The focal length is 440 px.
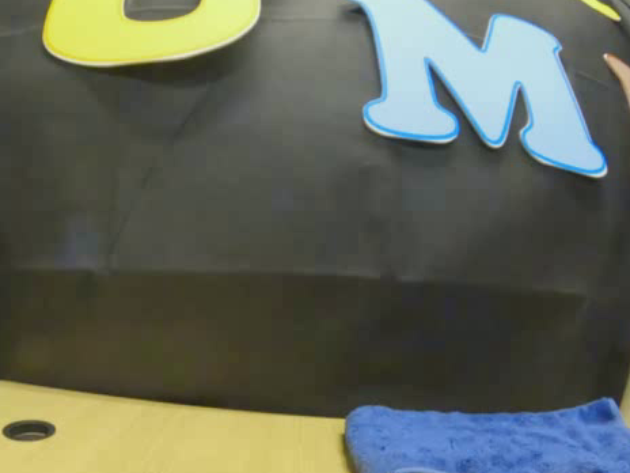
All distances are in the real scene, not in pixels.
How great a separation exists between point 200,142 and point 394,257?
278 millimetres

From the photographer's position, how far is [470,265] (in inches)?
21.07

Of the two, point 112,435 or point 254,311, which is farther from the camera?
point 254,311

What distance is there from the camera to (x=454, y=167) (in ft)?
1.790

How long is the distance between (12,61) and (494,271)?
0.732 meters

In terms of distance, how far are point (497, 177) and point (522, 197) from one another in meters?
0.045

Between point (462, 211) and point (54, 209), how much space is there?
51.2 cm

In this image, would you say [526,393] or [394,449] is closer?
[394,449]

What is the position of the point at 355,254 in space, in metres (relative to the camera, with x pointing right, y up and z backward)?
(0.048, -0.023, -0.525)

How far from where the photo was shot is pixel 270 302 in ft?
1.670

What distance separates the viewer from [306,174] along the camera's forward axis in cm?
52.9

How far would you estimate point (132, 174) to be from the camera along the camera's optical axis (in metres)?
0.506

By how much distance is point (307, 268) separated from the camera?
51.7 cm

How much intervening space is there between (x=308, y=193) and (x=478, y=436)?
0.356m

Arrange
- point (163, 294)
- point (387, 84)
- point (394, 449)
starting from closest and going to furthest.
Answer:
1. point (394, 449)
2. point (163, 294)
3. point (387, 84)

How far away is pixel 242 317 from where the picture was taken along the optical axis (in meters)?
0.504

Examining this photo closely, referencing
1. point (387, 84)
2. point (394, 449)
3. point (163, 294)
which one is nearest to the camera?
point (394, 449)

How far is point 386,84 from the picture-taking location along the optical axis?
553 millimetres

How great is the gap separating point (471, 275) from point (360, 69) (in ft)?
1.061

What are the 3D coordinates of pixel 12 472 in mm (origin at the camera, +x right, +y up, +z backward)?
(-233, -207, -239)

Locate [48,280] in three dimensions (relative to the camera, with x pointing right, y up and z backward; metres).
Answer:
(-0.333, -0.052, -0.480)

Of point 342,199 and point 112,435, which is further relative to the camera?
point 342,199

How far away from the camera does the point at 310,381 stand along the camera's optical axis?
507 millimetres
